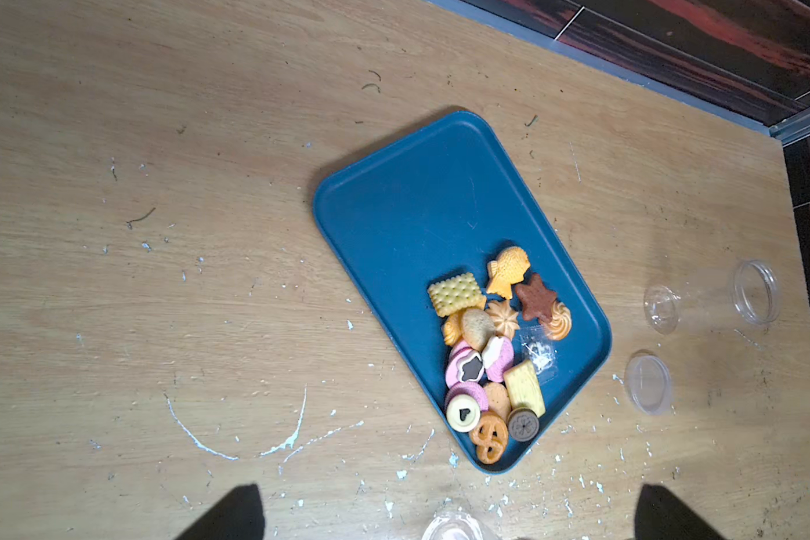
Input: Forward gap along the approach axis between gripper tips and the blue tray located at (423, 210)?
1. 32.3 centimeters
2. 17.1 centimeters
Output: 1. 32.3 centimeters
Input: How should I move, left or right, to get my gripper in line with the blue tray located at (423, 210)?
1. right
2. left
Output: 2. left
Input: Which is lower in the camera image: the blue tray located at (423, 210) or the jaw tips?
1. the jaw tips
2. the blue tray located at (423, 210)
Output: 1. the jaw tips
